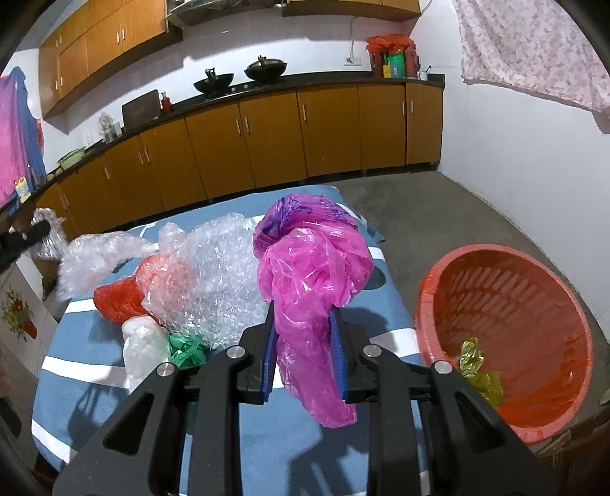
Q1. What is the depth value of pixel (297, 318)?
A1. 0.09 metres

Q2. I want to know how far pixel (293, 152) is from the camera.
A2. 1.50 metres

Q3. Estimate the extra distance from the camera to pixel (396, 157) compared with pixel (338, 263).
A3. 1.51 metres

Q4. Depth to pixel (283, 59), please.
A4. 1.50 metres

Q5. Depth estimate for pixel (422, 126), please.
A5. 1.47 metres

